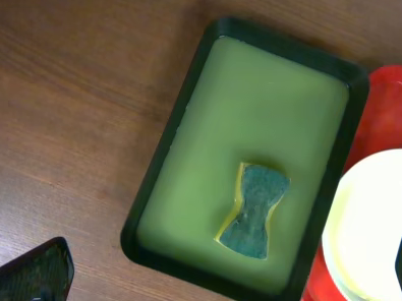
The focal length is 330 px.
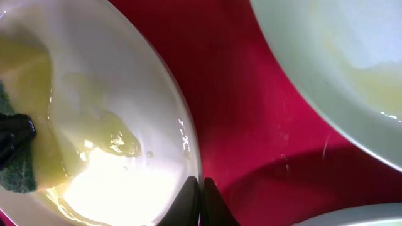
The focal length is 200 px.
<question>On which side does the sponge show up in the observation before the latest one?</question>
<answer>Right.</answer>
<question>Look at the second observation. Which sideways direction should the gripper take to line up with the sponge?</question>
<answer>Left.</answer>
